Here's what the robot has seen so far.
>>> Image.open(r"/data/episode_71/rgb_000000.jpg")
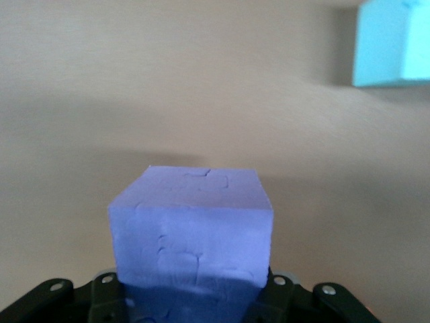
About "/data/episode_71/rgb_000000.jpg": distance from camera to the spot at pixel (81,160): 8.9 in
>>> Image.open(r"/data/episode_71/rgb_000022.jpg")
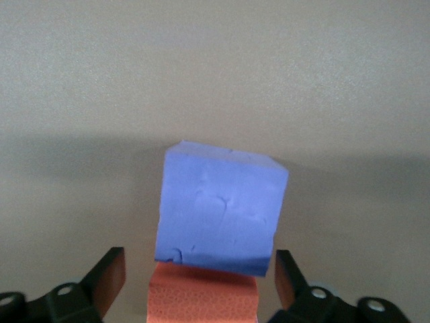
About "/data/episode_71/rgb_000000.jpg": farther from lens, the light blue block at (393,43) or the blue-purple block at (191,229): the light blue block
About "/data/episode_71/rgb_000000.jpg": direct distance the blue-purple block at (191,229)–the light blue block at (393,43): 6.8 in
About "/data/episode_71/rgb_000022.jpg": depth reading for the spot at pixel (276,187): 5.0 in
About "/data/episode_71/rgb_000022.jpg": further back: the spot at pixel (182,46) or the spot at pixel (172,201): the spot at pixel (182,46)
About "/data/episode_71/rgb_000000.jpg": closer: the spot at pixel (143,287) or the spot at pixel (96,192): the spot at pixel (143,287)
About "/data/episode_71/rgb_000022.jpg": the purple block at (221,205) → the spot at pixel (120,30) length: 5.3 in
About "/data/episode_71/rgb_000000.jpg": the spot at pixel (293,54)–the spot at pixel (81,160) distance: 7.9 in
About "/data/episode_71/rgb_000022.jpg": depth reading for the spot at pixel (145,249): 7.8 in
